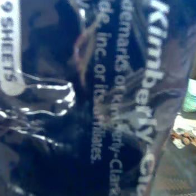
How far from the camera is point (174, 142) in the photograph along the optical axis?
48.9 centimetres

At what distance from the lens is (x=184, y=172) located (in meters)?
0.46

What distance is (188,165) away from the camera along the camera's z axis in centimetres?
45.5

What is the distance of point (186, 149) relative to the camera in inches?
18.46

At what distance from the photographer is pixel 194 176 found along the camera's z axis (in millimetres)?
440

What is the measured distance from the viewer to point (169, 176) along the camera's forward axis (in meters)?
0.47

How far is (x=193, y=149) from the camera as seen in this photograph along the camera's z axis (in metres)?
0.46
